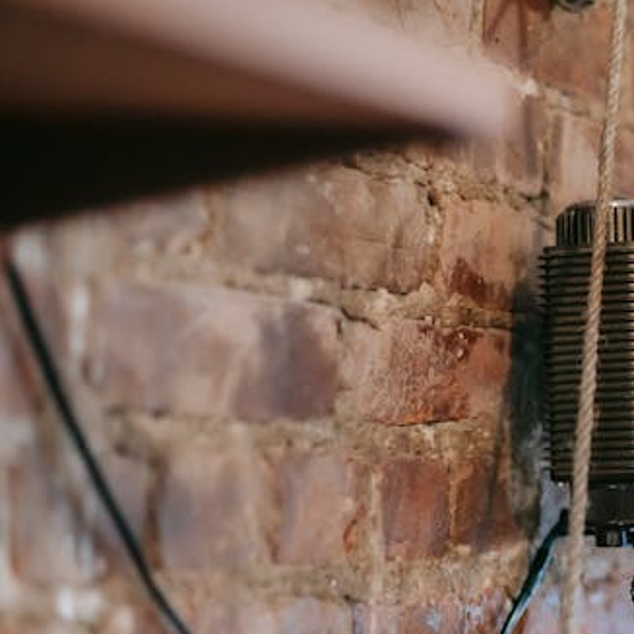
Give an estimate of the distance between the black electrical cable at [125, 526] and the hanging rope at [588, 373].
Approximately 0.35 metres.
